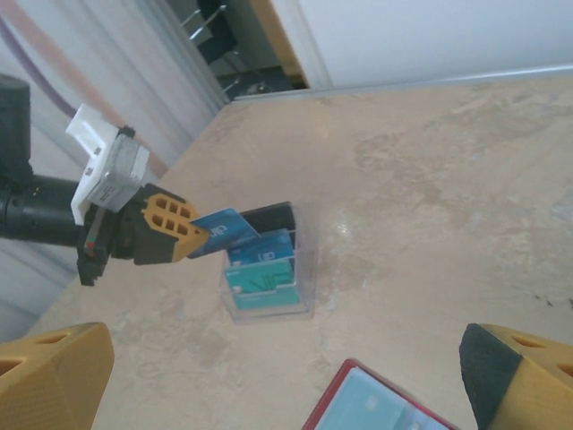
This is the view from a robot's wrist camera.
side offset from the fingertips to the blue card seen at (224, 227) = 6.0 cm left
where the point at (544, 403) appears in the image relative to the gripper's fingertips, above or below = below
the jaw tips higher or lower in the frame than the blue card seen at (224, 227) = lower
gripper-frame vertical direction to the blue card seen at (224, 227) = down
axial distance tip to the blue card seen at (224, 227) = 22.2 cm
